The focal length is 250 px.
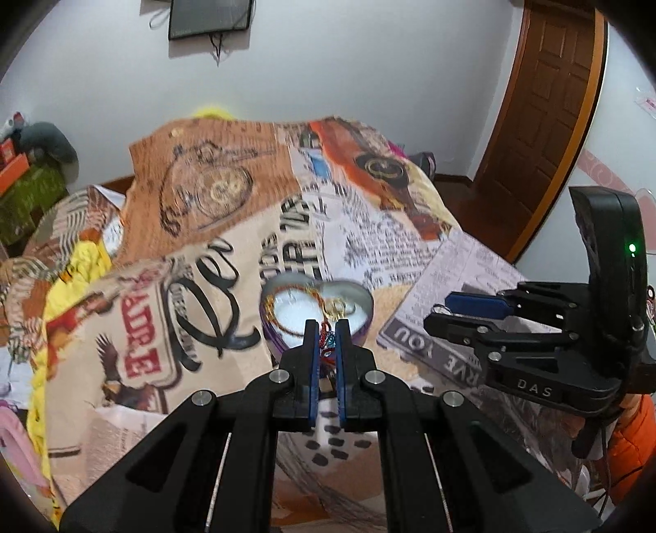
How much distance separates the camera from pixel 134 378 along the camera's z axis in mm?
161

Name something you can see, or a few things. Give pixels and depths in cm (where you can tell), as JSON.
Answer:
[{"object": "wooden door", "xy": [550, 114]}, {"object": "purple heart-shaped tin", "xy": [365, 326], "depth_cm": 19.9}]

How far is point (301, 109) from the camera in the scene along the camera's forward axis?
3.984 feet

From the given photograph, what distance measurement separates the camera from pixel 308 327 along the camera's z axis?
0.114 metres

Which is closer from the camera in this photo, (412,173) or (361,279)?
(361,279)

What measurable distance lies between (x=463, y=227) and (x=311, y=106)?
124.4cm

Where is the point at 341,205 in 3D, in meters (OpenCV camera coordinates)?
(0.022, -0.099, 0.421)

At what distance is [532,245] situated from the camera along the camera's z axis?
95.5cm

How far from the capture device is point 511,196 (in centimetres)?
153.6

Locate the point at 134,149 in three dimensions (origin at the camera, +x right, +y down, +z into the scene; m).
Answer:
(-0.473, -0.281, 0.430)

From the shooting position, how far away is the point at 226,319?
238mm

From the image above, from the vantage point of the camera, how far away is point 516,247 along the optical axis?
104.2 cm

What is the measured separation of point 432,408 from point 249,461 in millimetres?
56

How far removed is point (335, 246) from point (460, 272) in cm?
17.0

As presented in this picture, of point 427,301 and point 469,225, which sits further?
point 469,225

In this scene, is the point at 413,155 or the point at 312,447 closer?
the point at 312,447

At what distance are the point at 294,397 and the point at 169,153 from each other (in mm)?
573

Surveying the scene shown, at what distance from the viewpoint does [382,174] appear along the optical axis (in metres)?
0.633
